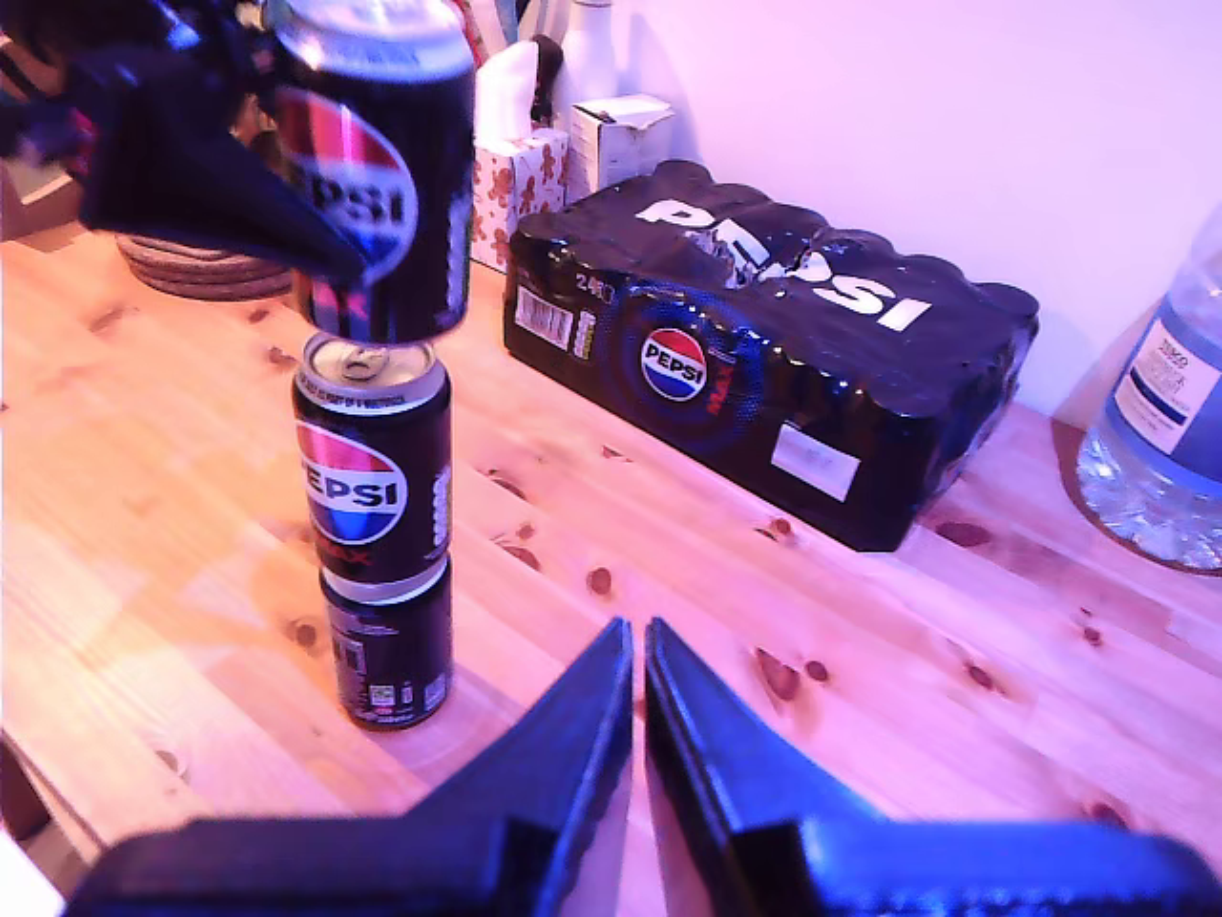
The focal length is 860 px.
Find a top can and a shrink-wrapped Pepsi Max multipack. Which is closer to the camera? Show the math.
Top can: pixel (371, 39), depth ≈ 26.0 cm
Shrink-wrapped Pepsi Max multipack: pixel (833, 371), depth ≈ 59.0 cm
Depths: 26.0 < 59.0
Answer: top can
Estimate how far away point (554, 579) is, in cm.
57.7
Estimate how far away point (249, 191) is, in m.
0.271
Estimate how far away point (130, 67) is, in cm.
25.3
